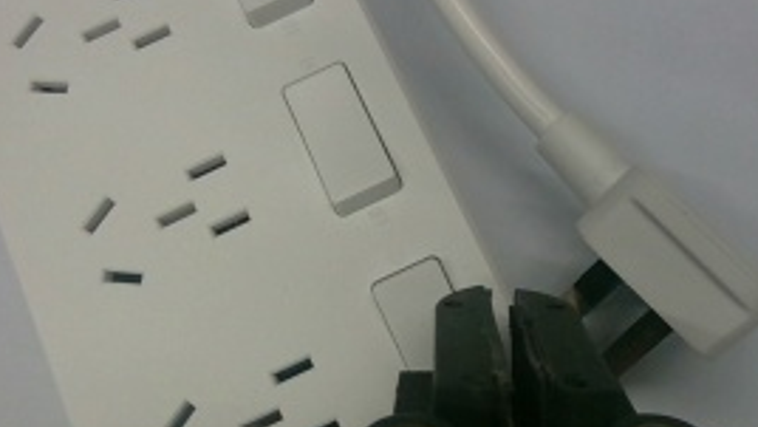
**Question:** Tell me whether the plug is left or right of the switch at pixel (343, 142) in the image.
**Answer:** right

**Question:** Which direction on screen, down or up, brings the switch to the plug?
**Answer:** down

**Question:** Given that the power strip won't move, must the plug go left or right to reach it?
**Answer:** left

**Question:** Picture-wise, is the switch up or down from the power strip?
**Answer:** up

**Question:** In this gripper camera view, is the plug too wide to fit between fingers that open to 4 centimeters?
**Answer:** no

